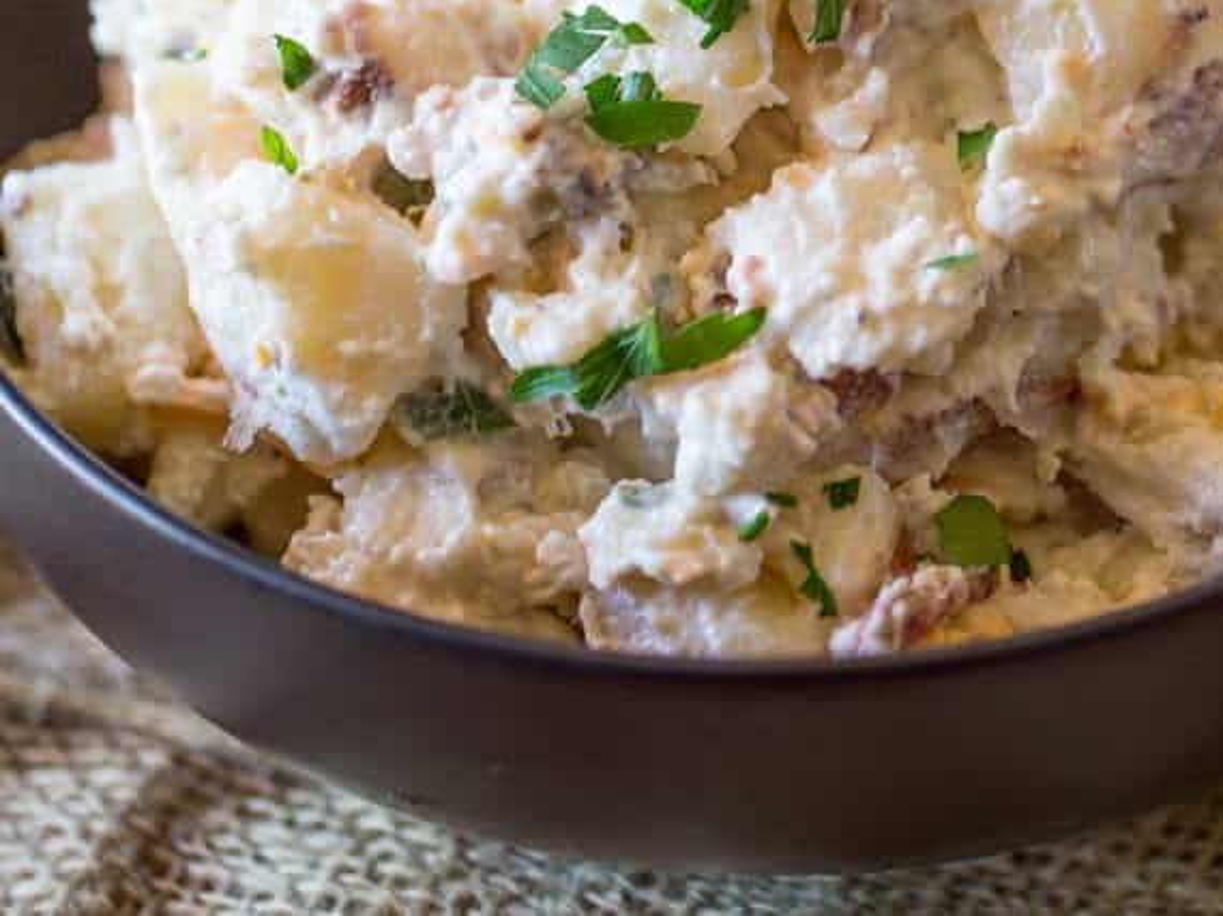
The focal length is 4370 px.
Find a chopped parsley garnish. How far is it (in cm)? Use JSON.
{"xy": [638, 357], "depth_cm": 38.4}
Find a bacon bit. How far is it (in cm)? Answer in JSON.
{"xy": [912, 608], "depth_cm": 38.1}
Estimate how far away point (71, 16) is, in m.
0.457
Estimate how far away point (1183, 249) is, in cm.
41.1
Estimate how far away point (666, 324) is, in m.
0.390
